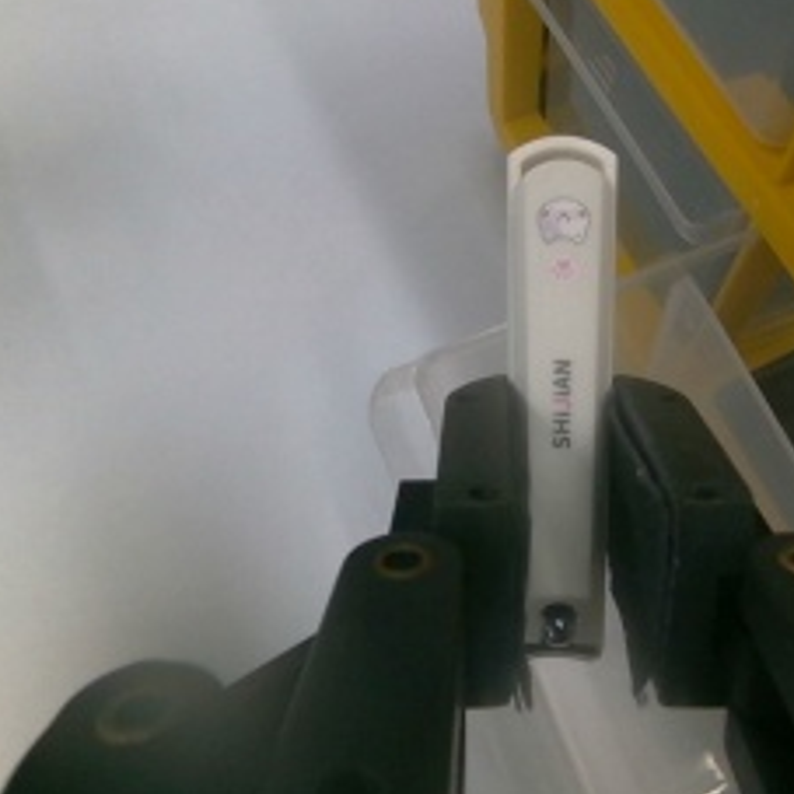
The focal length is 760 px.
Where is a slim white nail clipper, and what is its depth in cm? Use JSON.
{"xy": [561, 169], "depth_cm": 8.5}
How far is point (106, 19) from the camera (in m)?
0.350
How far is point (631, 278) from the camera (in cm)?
16.9
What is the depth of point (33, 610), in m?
0.245
